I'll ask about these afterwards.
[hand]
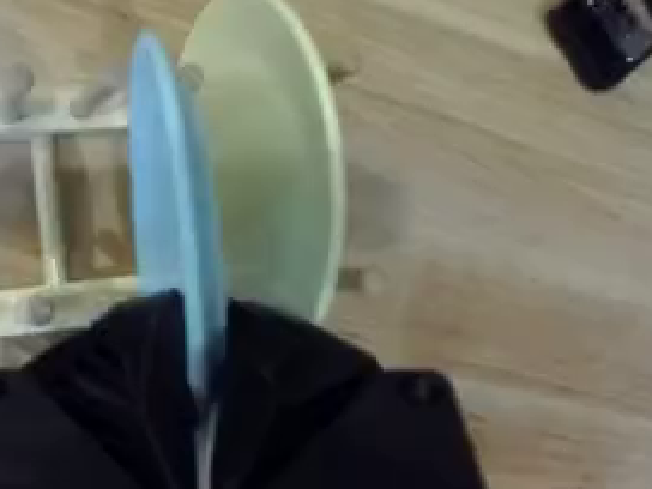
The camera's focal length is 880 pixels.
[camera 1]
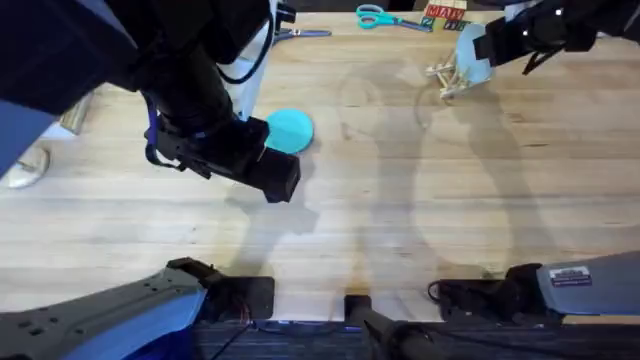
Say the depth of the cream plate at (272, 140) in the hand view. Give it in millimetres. 234 mm
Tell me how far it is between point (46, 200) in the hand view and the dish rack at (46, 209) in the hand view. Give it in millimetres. 3 mm
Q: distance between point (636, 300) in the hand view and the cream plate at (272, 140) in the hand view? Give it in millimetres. 226 mm
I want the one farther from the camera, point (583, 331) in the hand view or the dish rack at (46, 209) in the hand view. point (583, 331) in the hand view
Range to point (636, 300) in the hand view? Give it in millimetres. 399 mm
